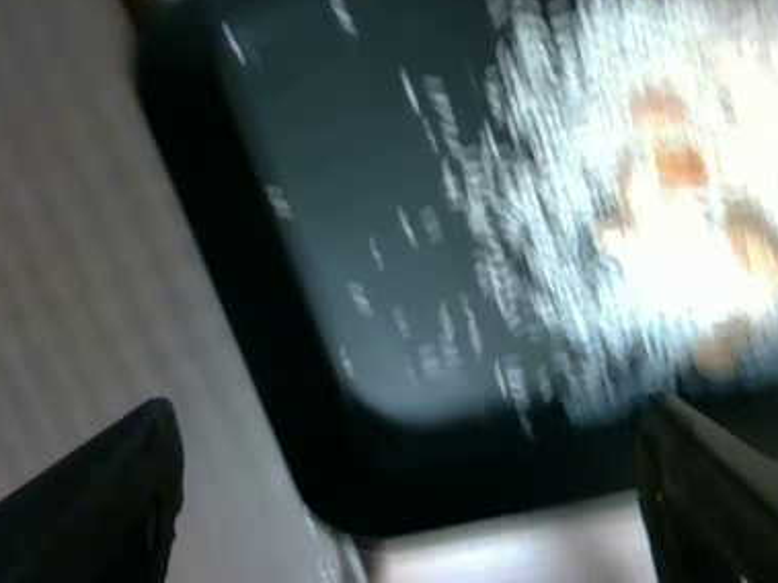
What is the up/down distance the TCP must travel in the tool frame to align with the black tray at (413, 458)? [cm] Number only. Use signs: + is down.
+11.6
Tell me the along-axis distance from the gripper's tips to the black tray. [cm] Number only.
11.5
What lateral offset do the fingertips have to make up to be aligned with the black tray? [cm] Number only. Count right as positive.
+0.6
